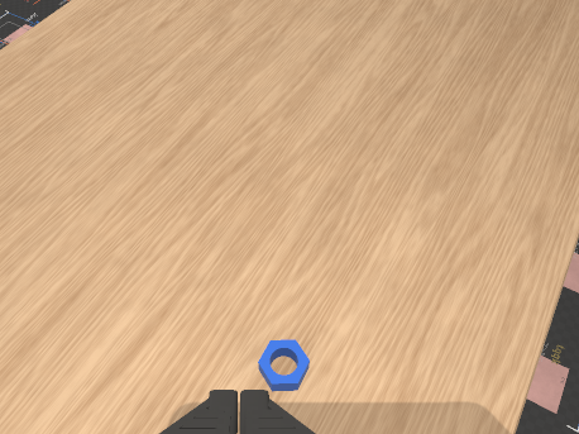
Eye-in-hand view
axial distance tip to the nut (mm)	263
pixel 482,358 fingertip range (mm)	379
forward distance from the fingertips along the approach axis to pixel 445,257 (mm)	349
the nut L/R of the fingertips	right
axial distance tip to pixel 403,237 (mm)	372
